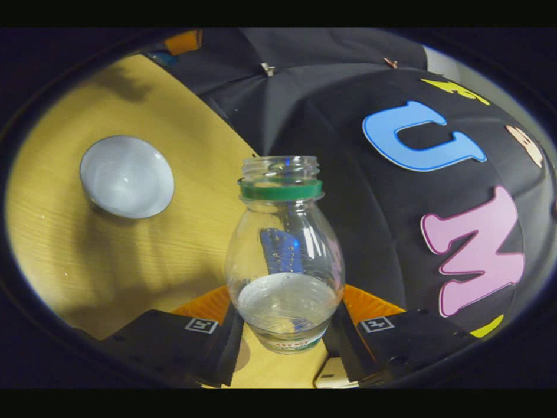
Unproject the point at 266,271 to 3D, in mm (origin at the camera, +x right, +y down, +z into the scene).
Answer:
(-6, 32, 86)

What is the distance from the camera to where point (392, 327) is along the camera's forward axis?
0.203 feet

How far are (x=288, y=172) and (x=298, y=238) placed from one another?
0.033 meters

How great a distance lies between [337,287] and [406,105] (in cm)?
80.7

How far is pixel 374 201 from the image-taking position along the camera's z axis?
1.734 feet

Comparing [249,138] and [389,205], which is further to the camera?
[249,138]

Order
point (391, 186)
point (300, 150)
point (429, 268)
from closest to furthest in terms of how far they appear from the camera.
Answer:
point (429, 268), point (391, 186), point (300, 150)

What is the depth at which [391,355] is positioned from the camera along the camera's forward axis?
43 mm

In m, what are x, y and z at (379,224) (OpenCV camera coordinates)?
(0.287, 0.042, 0.498)

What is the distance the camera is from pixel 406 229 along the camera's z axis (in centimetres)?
44.4

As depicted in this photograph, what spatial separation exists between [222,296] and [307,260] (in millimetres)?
68

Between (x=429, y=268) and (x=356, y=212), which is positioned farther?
(x=356, y=212)

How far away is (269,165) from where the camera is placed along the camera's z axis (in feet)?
0.271

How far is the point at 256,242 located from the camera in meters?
0.088

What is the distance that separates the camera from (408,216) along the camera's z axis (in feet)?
1.482

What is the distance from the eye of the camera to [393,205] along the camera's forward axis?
48.8cm

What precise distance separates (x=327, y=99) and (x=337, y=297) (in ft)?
2.650

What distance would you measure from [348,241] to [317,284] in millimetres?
492

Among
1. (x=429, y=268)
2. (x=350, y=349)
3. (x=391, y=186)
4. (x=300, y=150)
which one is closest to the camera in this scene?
(x=350, y=349)

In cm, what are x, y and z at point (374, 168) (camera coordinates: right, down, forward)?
(30.2, -15.3, 55.5)

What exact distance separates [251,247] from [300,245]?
23mm

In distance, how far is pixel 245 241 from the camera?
0.090 meters

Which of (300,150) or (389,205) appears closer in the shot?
(389,205)
